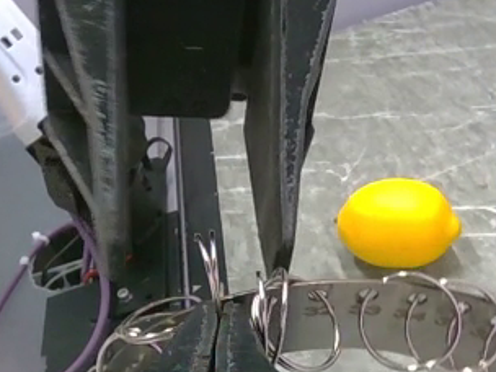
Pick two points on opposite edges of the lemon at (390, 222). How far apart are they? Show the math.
Actual size ≈ 8.7 cm
Endpoints: (338, 222), (459, 222)
Size in the image = 459 − 338 = 121 px
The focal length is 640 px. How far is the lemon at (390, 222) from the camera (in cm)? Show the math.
Distance = focal length × actual size ÷ size in the image = 640 × 8.7 ÷ 121 = 46.0 cm
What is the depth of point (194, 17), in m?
0.19
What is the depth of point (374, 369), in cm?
44.2
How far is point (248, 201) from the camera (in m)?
0.60
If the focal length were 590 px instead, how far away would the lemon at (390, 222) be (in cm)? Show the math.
Distance = focal length × actual size ÷ size in the image = 590 × 8.7 ÷ 121 = 42.4 cm
